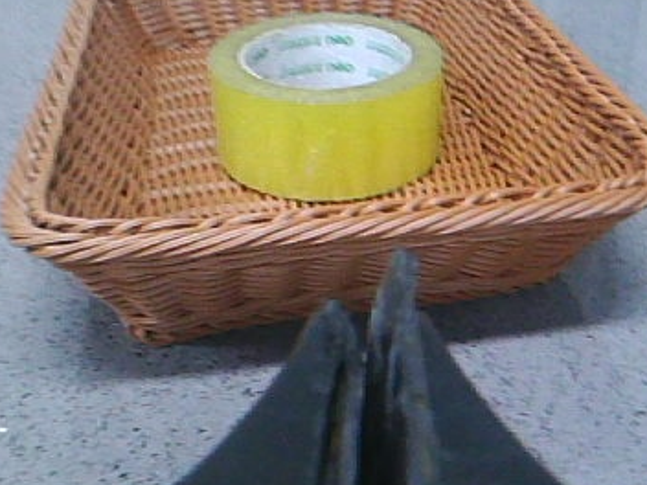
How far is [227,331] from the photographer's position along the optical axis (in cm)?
35.4

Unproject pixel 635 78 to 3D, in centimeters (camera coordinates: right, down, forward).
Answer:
(19.3, -10.1, 54.2)

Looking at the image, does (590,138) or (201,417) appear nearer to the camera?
(201,417)

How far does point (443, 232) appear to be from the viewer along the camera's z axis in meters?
0.30

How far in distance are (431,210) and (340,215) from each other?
0.098ft

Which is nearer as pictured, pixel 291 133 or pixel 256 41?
pixel 291 133

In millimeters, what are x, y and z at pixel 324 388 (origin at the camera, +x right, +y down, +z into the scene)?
(0, 15, 96)

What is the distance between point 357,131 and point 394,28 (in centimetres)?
8.8

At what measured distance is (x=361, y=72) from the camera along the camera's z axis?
45.9 cm

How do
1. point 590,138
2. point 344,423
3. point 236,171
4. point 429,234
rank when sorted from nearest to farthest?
1. point 344,423
2. point 429,234
3. point 590,138
4. point 236,171

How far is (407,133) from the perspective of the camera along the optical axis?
15.62 inches

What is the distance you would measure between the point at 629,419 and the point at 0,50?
1.581 ft

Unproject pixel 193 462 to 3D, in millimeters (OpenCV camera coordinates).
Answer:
(-41, 70, 301)

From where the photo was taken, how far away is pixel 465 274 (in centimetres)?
34.3

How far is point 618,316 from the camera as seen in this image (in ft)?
1.15

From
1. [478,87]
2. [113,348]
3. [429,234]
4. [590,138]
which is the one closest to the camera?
[429,234]

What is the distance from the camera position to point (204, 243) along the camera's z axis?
28.9 cm

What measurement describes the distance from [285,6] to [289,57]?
0.440 ft

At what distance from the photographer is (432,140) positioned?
41.9cm

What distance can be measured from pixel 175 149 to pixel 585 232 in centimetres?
21.9

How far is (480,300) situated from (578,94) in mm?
103

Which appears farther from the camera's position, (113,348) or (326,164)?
(326,164)

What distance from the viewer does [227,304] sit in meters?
0.33
